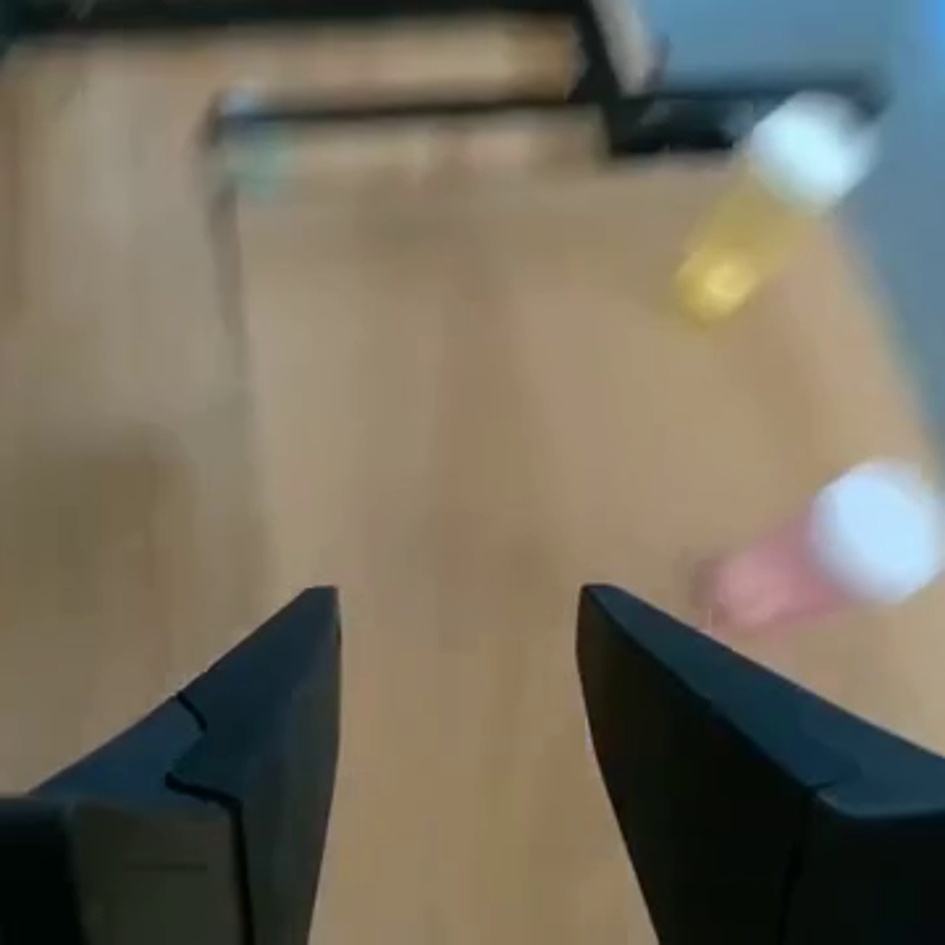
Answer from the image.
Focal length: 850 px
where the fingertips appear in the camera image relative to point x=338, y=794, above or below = above
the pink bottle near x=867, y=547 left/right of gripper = right
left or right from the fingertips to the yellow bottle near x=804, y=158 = right
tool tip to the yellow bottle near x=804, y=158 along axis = 4.9 inches
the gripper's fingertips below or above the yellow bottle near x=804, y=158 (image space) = below
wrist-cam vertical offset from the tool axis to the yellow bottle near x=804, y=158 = up: 2.2 inches
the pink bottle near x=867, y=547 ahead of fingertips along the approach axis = 2.2 inches
